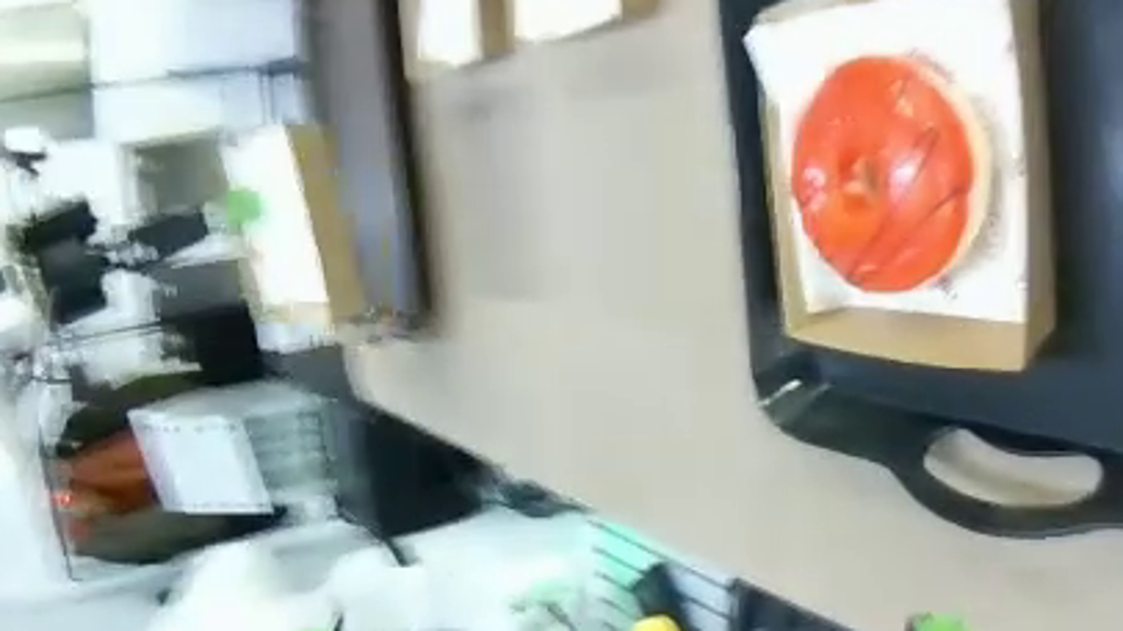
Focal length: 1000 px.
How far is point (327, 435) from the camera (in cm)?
199.0
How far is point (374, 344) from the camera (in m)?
1.081
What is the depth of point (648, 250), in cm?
59.6
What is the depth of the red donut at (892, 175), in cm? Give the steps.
Actual span ≈ 9.3 cm
Opposite edges: (883, 56), (883, 291)
Span in pixels = 291 - 56 = 235 px
Depth = focal length × actual span / span in pixels = 1000 × 9.3 / 235 = 39.6 cm
